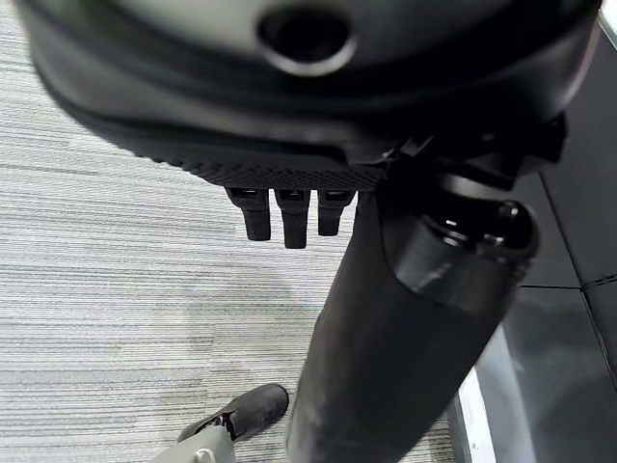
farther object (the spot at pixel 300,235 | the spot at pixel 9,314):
the spot at pixel 9,314
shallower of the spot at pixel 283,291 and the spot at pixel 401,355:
the spot at pixel 401,355
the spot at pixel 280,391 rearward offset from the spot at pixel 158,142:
49.8cm
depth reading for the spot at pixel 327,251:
72.8cm
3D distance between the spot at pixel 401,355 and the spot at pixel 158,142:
8.0cm
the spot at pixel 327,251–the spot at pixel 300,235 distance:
51.0cm
